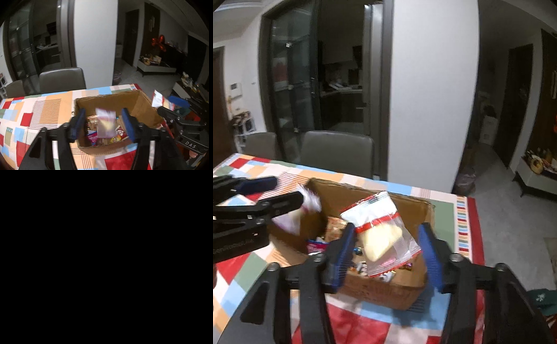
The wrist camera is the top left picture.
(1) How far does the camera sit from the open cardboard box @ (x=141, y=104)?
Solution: Around 27.9 cm
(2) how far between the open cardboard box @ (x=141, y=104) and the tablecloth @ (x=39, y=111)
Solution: Around 51.9 cm
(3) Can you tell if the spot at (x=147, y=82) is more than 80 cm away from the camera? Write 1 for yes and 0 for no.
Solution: 1
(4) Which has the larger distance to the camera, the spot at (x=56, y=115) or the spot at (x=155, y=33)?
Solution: The spot at (x=155, y=33)
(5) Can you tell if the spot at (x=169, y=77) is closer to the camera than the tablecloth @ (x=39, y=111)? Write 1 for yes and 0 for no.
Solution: 0
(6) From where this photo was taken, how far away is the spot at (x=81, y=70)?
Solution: Around 51.4 cm
